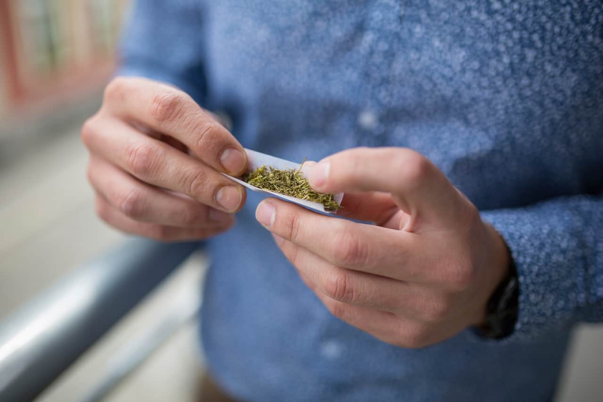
Tell me how far into the scene the wristwatch sits, measured from the camera.
=> About 10 in
Please tell me the depth of the surface at (505,52) as seen from the camera.
=> About 10 in
Based on this photo, what's the distance between the wristwatch @ (503,307) and the white rolling paper @ (279,164)?
=> About 5 in
Estimate the distance between the camera and the white rolling paper.
=> About 10 in
What's the distance between the surface at (505,52) and the surface at (394,171)?
=> About 4 in
If I drew a straight line from the surface at (461,73) to the surface at (413,70), how long would it be?
=> About 1 in
